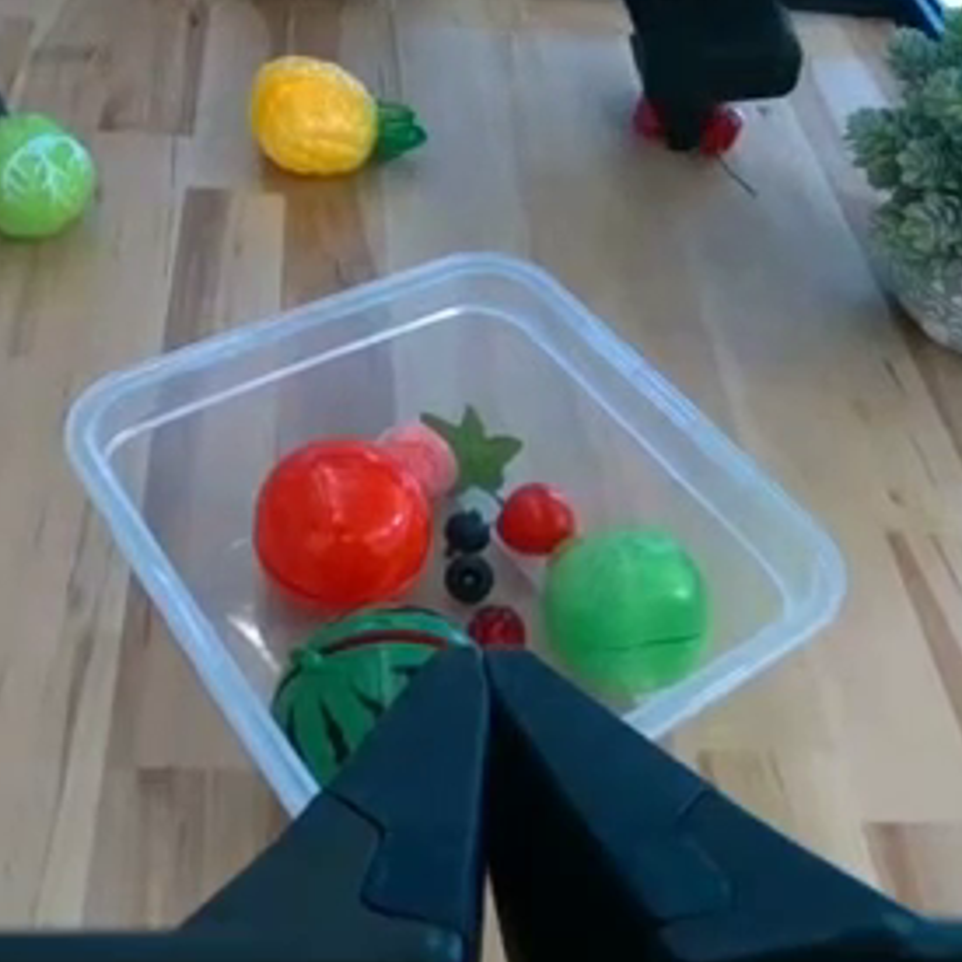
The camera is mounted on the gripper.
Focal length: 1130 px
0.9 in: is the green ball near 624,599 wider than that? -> Yes.
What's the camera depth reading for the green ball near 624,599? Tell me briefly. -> Approximately 11.9 in.
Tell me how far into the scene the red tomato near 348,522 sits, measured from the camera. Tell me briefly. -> That's 12.9 in.
